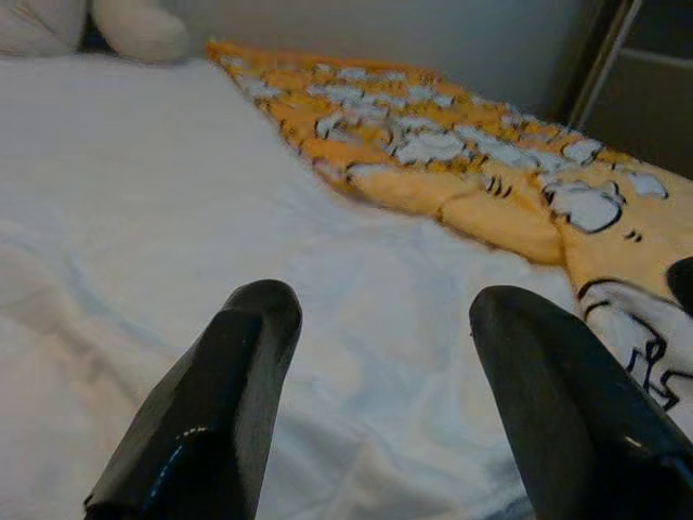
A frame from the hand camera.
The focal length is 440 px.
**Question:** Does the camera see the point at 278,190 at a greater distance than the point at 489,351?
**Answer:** Yes.

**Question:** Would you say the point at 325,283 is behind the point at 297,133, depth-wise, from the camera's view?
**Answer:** No.

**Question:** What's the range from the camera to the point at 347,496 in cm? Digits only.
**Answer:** 28.2

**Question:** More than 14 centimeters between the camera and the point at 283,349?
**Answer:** No.

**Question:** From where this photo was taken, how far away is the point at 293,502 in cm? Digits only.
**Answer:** 27.2

